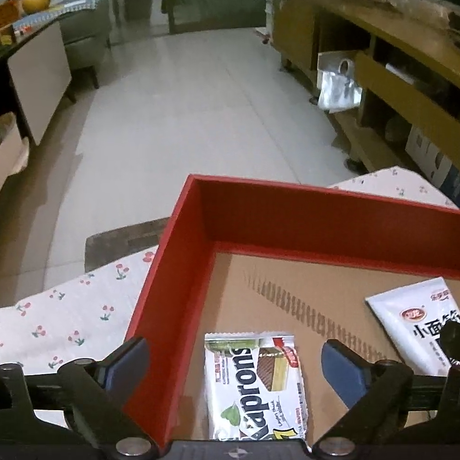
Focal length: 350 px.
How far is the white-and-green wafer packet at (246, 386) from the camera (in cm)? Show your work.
Real span ~ 5.9 cm
Endpoints: (206, 387), (304, 386)
Span in the image = sqrt((304 - 206)**2 + (387 - 386)**2) = 98 px
Depth = focal length * real span / span in the image = 350 * 5.9 / 98 = 21.1 cm
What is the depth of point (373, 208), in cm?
23.5
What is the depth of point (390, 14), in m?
0.611
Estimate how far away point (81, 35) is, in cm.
105.5
